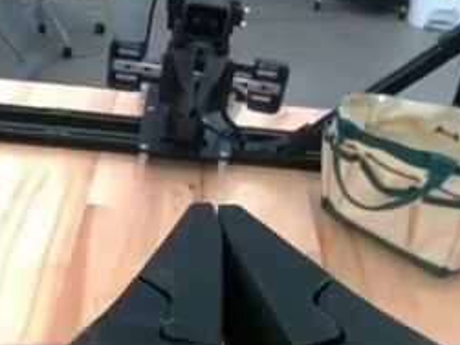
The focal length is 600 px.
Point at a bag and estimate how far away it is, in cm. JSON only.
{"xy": [413, 155], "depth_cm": 60.5}
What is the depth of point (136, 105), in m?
0.926
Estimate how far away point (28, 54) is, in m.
3.033
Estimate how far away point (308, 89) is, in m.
3.016
